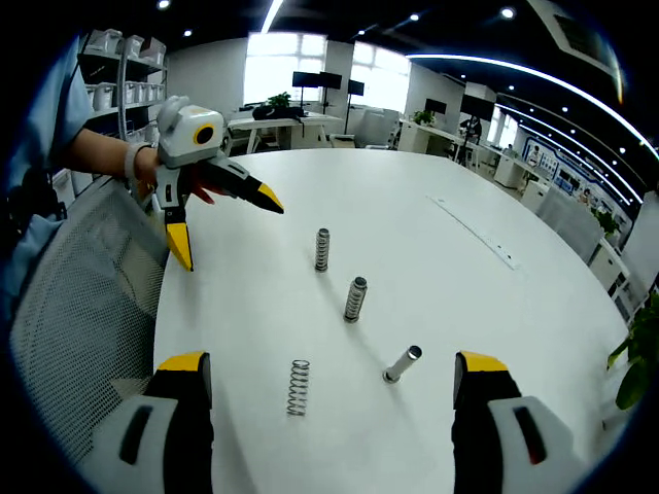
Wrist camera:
Question: What is the distance between the surface at (x=253, y=92) and the surface at (x=280, y=425), measured point to point? Reply in plain English.
Answer: Roughly 4.730 metres in a straight line.

Question: Find the bare pin. Give the pixel, then the depth in m.
Answer: (x=401, y=364), 0.156 metres

